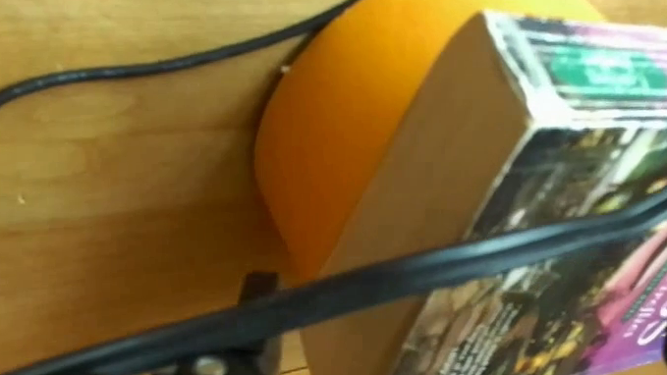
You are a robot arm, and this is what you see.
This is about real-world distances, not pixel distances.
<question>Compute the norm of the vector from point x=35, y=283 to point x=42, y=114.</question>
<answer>6.7 centimeters</answer>
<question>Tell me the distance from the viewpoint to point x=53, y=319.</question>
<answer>23.7 centimeters</answer>
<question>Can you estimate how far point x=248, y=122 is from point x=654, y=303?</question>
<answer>12.9 centimeters</answer>
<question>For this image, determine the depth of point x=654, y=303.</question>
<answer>20.9 centimeters</answer>
